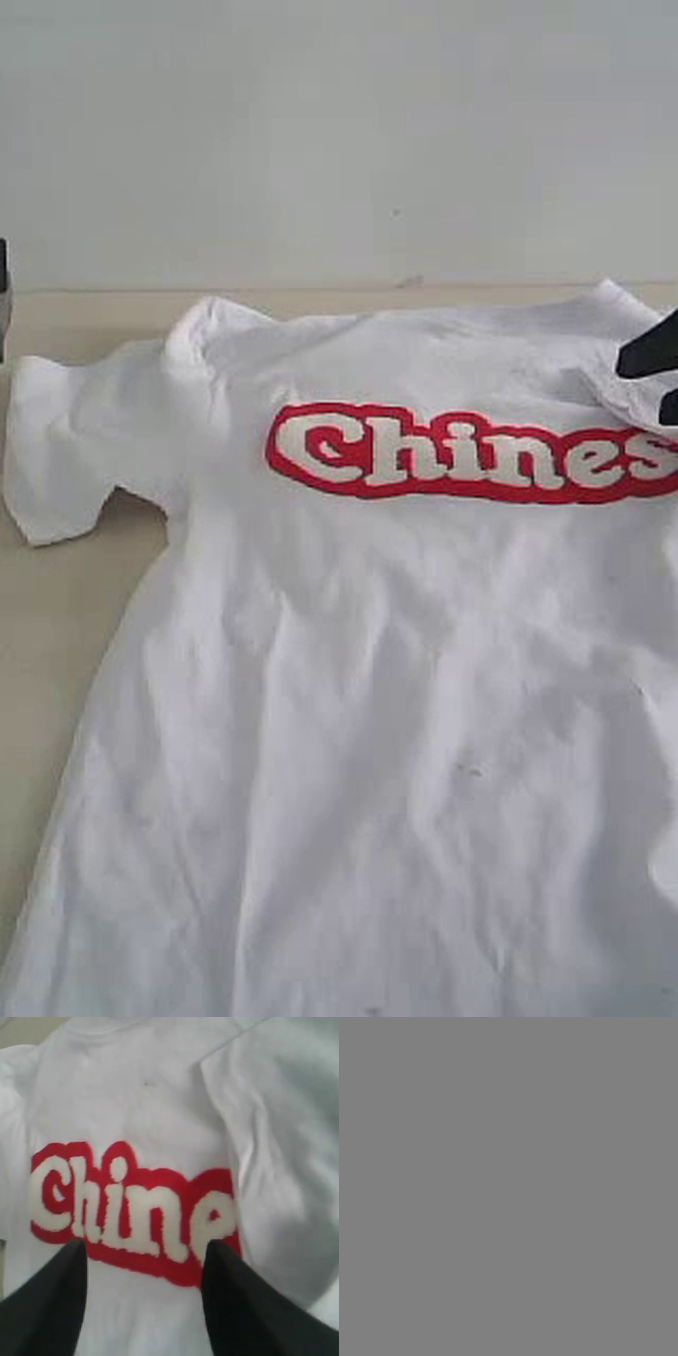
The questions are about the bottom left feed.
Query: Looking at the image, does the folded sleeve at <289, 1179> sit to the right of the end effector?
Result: yep
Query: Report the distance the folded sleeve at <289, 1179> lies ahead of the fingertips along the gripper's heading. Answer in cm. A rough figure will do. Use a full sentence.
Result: In the gripper's forward direction, the gap from the tips to the folded sleeve at <289, 1179> measures 3 centimeters.
